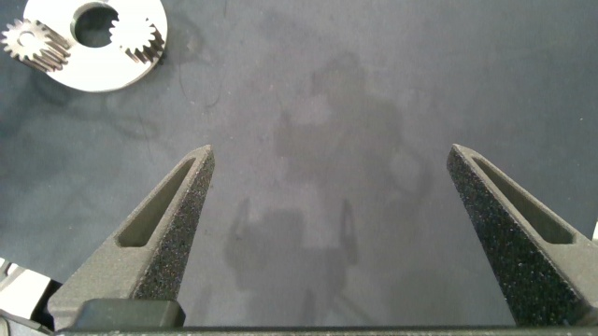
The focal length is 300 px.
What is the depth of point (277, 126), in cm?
32.1
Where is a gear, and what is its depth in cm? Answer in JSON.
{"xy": [38, 47], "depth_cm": 27.3}
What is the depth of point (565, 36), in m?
0.363
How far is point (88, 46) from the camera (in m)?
0.314
